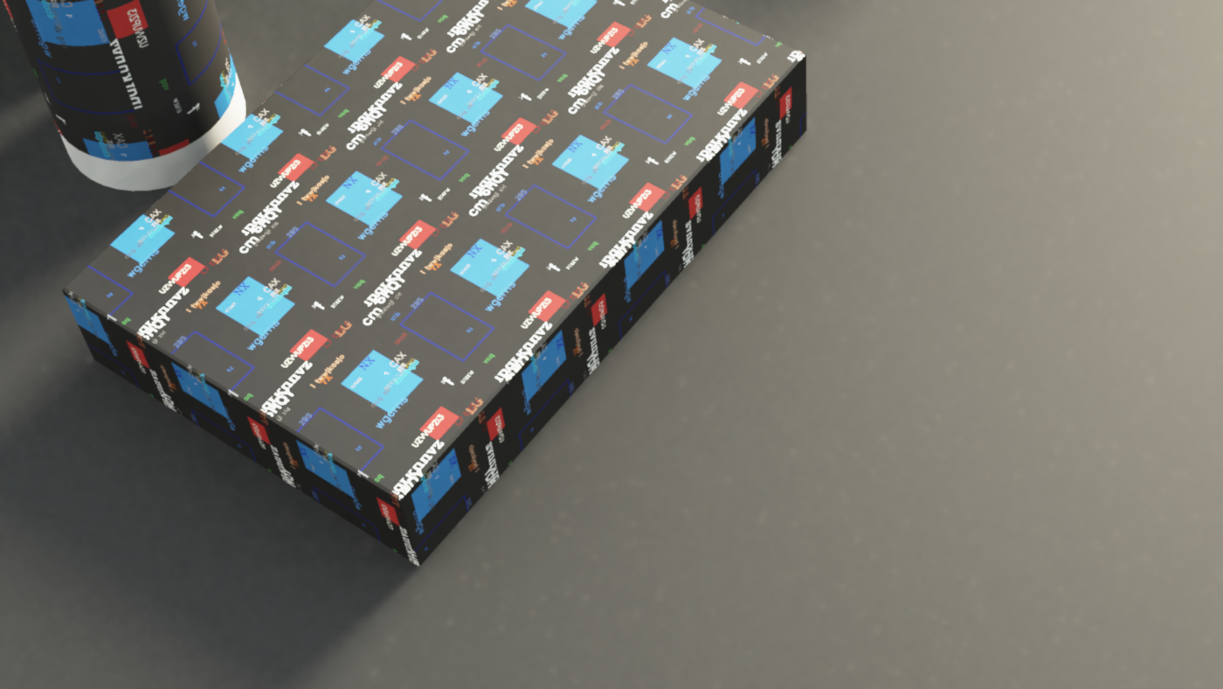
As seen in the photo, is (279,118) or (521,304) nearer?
(521,304)

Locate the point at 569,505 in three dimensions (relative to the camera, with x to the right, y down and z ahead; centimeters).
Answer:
(-1.3, 4.8, 62.5)

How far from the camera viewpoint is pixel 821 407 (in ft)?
2.097

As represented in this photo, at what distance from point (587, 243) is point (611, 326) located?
29 millimetres

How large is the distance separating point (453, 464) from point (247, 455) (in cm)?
7.6

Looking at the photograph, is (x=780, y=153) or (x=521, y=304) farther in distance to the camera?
(x=780, y=153)

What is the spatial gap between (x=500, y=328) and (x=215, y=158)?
118 millimetres

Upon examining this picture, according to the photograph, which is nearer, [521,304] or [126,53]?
[521,304]

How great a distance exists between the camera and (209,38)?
27.14 inches

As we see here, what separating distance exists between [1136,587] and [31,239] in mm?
372

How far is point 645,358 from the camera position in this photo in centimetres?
65.5

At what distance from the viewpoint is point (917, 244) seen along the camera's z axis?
0.674 metres

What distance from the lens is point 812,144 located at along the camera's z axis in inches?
27.65

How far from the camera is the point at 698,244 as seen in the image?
0.675m

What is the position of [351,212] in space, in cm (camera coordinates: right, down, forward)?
(-8.0, -4.1, 65.1)

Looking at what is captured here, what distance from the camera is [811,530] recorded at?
0.614 metres

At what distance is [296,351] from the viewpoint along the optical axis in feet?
2.035

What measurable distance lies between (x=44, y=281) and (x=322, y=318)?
121mm

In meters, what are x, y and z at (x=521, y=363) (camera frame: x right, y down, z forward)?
(-0.026, 0.005, 0.612)

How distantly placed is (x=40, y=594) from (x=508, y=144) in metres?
0.196

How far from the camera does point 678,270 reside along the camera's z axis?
0.671m
